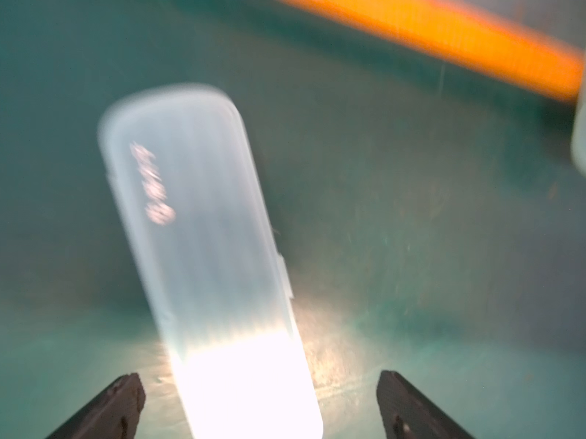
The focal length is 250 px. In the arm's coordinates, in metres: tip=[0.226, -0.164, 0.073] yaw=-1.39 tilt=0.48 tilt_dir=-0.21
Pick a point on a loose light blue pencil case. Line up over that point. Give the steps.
Loose light blue pencil case: at (193, 228)
Going straight down, the gripper lands at: (241, 318)
Offset right in the image ≈ -0.029 m
Offset up in the image ≈ 0.054 m
Image right, in the arm's axes = (cos(yaw), sin(yaw)) = (cos(-1.39), sin(-1.39)) = (0.180, -0.984)
Image up, in the arm's axes = (-sin(yaw), cos(yaw)) = (0.984, 0.180)
Move = offset right · image right + offset up · image up = -0.029 · (0.180, -0.984) + 0.054 · (0.984, 0.180) = (0.048, 0.038) m
Target = tip + move = (0.226, -0.164) + (0.048, 0.038) = (0.274, -0.126) m
Distance to move = √(0.048² + 0.038²) = 0.061 m
Lined up before the move (within 0.02 m)? 0.061 ≥ 0.02, so no
